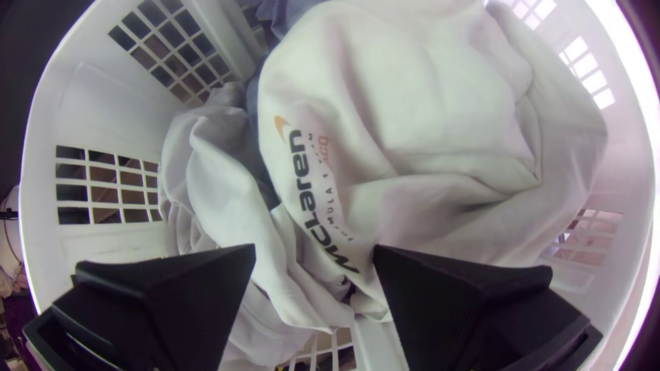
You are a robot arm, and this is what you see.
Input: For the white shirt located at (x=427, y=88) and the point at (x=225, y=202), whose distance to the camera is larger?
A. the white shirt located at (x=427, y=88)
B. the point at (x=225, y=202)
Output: B. the point at (x=225, y=202)
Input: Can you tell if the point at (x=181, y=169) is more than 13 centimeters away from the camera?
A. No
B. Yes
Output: B. Yes
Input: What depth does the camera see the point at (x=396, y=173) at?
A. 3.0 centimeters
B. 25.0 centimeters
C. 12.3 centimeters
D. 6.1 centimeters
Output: C. 12.3 centimeters
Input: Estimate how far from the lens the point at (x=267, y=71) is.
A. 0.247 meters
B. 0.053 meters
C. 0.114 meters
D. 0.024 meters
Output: C. 0.114 meters
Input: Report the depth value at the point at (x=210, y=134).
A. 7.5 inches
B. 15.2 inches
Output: A. 7.5 inches
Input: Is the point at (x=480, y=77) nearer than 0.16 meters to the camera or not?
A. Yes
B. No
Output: A. Yes
